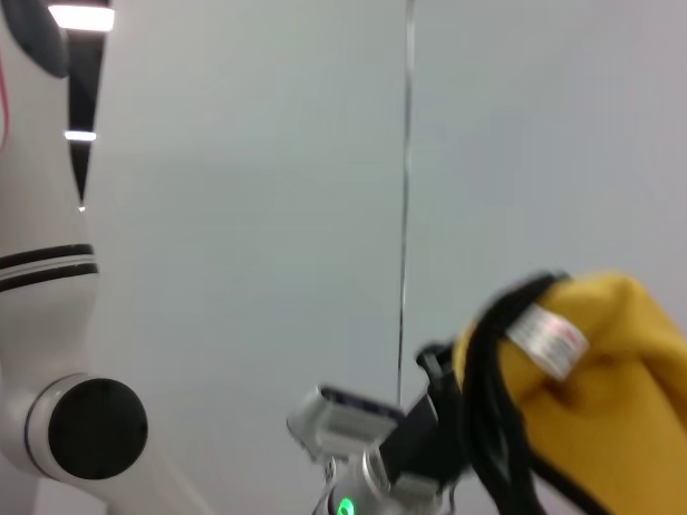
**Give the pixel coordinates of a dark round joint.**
(89, 428)

